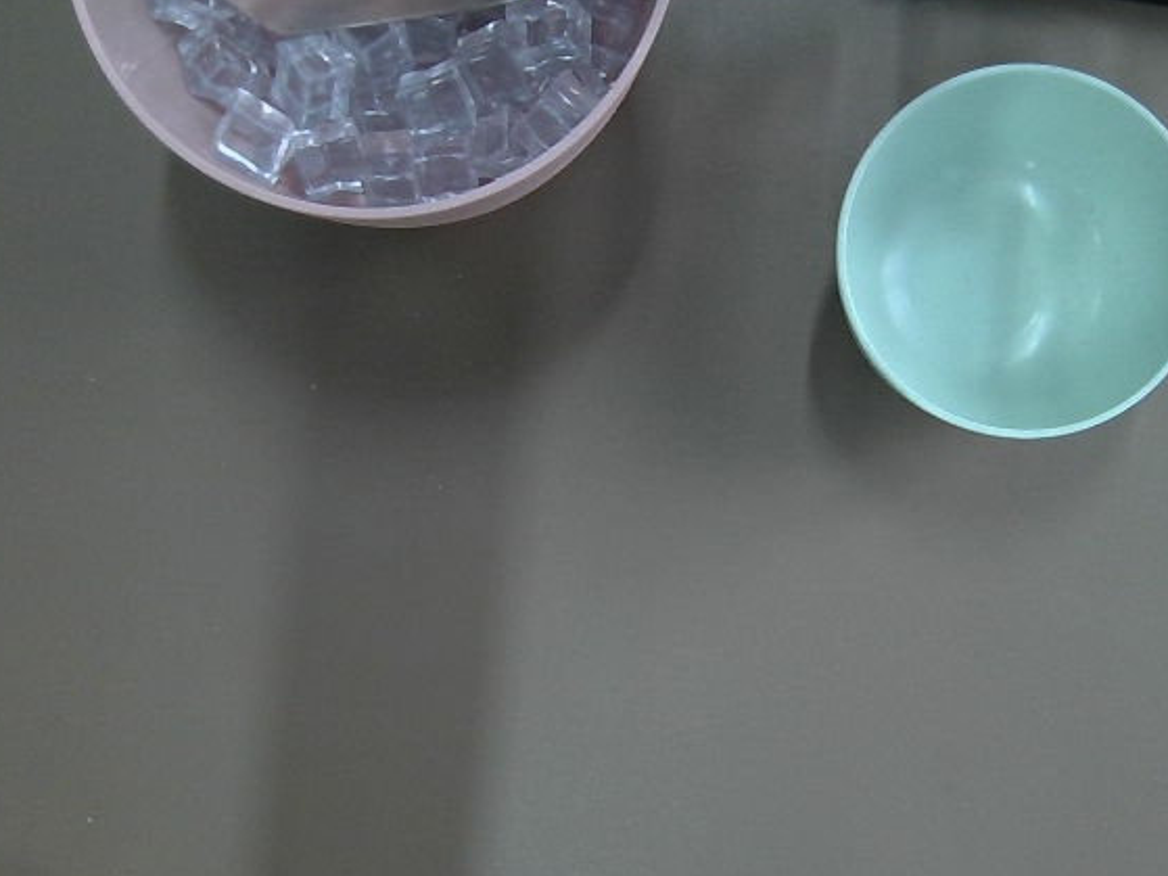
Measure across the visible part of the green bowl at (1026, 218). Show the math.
Real size: about 13.6 cm
Edge pixels: (1024, 65), (1024, 438)
Size in pixels = 438 - 65 = 373 px
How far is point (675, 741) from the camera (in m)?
0.404
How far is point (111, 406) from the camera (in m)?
0.402
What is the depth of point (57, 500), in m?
0.401
